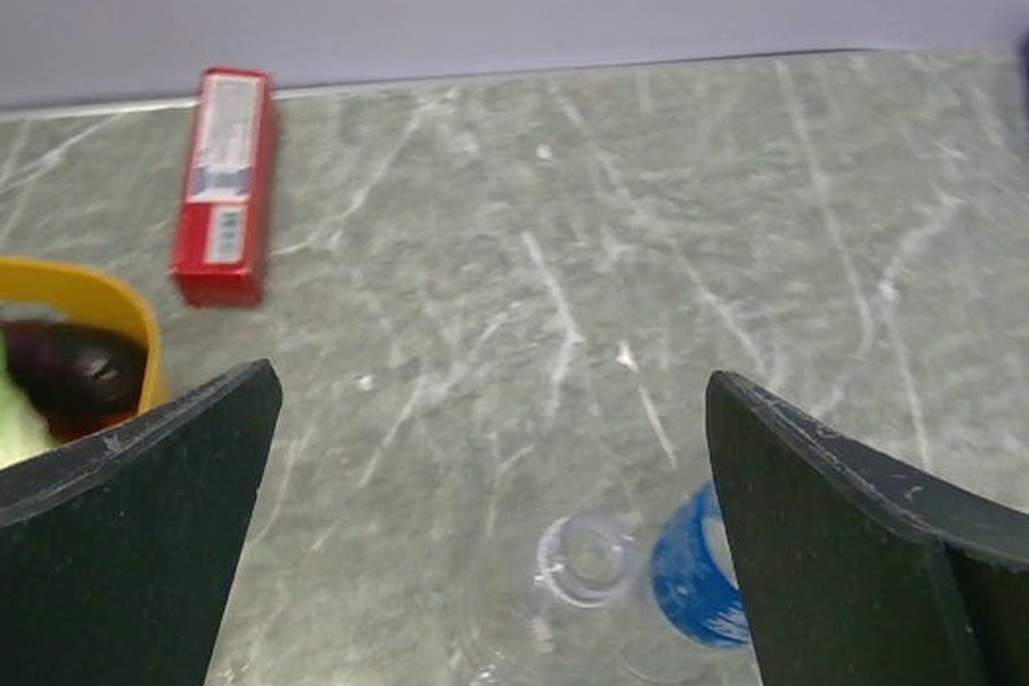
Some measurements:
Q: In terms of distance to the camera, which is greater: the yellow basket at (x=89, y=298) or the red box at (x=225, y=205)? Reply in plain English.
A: Probably the red box.
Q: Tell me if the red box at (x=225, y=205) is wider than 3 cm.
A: yes
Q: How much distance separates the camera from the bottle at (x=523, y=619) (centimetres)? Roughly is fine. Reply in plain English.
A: 43 cm.
